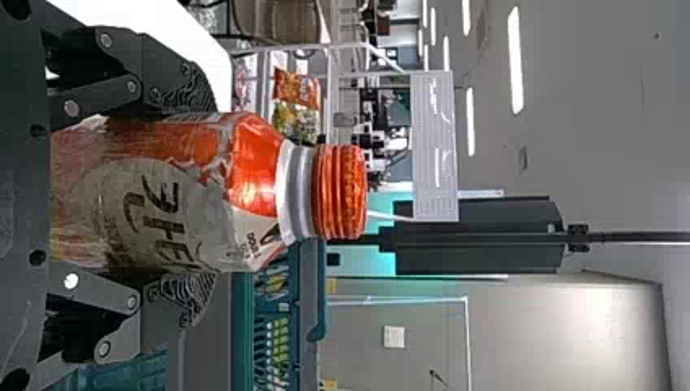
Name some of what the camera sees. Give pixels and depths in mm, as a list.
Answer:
- orange-capped bottle [183, 196]: 129 mm

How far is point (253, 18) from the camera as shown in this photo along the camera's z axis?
6.703 feet

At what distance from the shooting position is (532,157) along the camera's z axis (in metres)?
3.697

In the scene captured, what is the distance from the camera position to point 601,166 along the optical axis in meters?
2.583

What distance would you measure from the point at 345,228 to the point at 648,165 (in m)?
2.718

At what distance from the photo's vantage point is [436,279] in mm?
2198

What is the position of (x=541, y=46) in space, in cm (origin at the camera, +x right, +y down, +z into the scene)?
(199.1, -150.0, 354.9)

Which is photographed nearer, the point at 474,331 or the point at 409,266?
the point at 409,266

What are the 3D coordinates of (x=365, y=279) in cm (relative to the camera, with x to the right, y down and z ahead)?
(12.9, 54.5, 225.7)

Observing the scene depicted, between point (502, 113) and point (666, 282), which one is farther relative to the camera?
point (502, 113)

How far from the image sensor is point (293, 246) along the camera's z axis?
0.537 meters

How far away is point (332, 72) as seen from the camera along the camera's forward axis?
1.528 meters

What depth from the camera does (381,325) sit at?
2211mm

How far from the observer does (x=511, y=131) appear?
169.46 inches

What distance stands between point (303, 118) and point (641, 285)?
85.13 inches

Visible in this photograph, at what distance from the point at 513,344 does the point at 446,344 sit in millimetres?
385

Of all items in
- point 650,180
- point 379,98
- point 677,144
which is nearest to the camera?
point 677,144

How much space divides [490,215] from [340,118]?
2.560 feet
